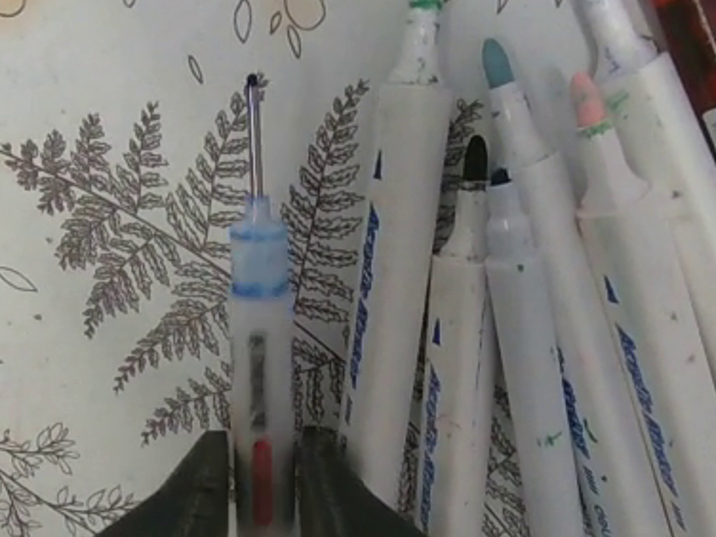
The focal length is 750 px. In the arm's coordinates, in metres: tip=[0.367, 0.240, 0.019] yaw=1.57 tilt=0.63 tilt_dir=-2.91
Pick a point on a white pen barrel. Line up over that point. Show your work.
White pen barrel: pixel (414, 113)
Where the gripper would land: (266, 447)
Gap right in the picture ≈ 0.026 m
Gap up in the picture ≈ 0.064 m
Picture right, in the arm's axes = (cos(yaw), sin(yaw)) = (cos(1.57), sin(1.57)) = (0.001, 1.000)
Picture up, in the arm's axes = (-sin(yaw), cos(yaw)) = (-1.000, 0.001)
Move = gap right × picture right + gap up × picture up = 0.026 × (0.001, 1.000) + 0.064 × (-1.000, 0.001) = (-0.064, 0.026) m
Target = tip + move = (0.367, 0.240) + (-0.064, 0.026) = (0.303, 0.266) m
Length of the move = √((-0.064)² + 0.026²) = 0.069 m
Lined up before the move (within 0.02 m)? 0.069 ≥ 0.02, so no
